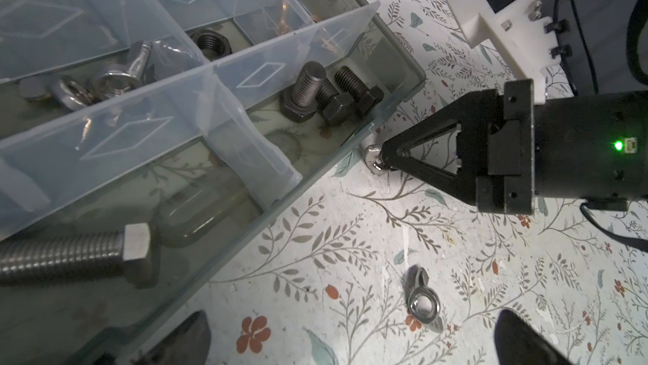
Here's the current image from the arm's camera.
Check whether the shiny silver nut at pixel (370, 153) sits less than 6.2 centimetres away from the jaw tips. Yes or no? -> No.
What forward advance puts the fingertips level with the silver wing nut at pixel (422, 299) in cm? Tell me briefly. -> Around 7.4 centimetres forward.
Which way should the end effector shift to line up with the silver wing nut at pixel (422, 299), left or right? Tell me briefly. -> Right, I think.
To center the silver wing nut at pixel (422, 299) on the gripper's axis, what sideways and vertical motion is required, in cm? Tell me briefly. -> The gripper should go 4.9 centimetres right and 7.9 centimetres down.
